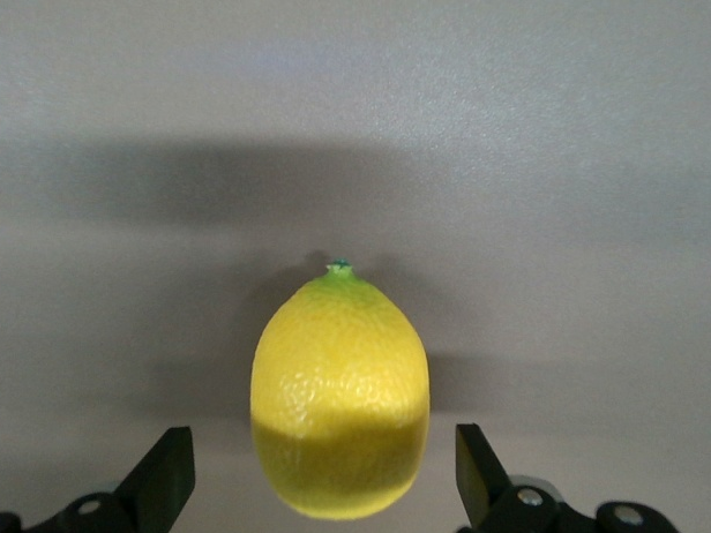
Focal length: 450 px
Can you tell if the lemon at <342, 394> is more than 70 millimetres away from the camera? yes
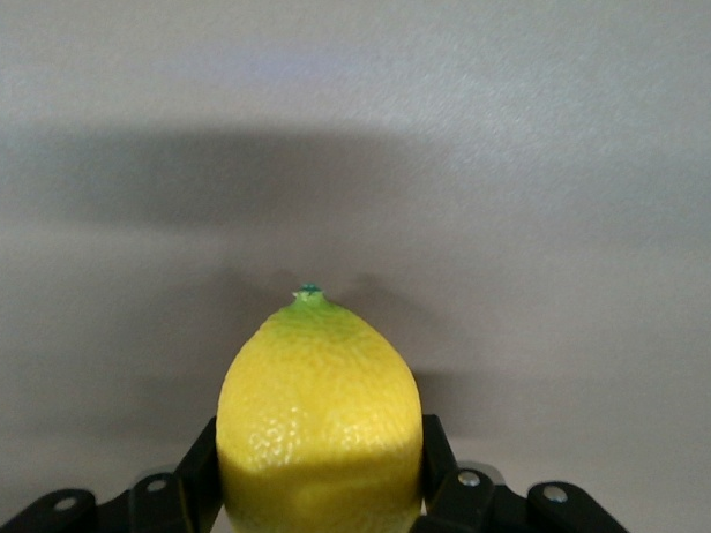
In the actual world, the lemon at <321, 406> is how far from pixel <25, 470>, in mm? 143 millimetres
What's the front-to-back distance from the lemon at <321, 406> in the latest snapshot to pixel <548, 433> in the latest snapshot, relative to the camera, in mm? 58 millimetres
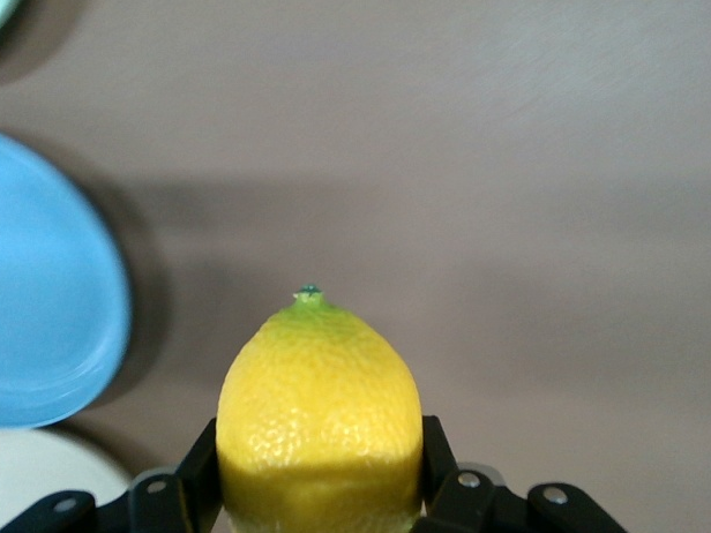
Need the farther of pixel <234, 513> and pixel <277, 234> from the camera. pixel <277, 234>
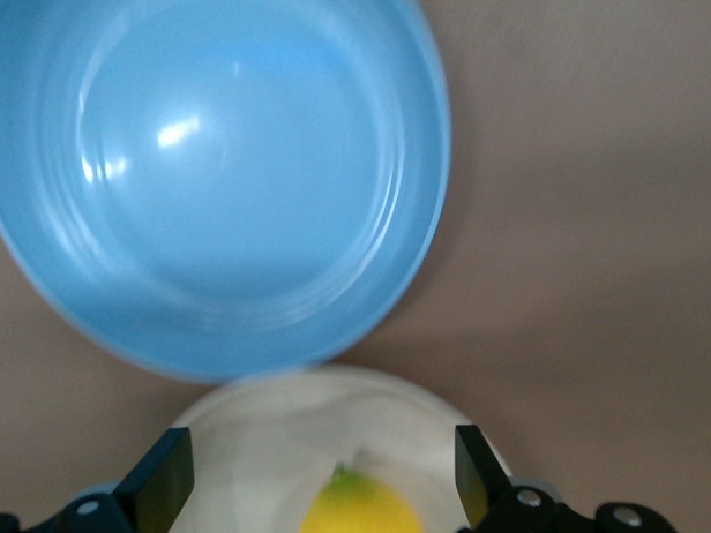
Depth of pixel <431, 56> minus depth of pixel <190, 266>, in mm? -36 millimetres
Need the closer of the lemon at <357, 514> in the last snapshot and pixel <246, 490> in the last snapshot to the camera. the lemon at <357, 514> in the last snapshot
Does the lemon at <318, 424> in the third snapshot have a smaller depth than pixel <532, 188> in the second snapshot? yes
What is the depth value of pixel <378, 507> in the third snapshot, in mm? 111 millimetres
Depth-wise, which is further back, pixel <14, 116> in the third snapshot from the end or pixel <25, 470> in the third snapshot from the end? pixel <25, 470> in the third snapshot from the end
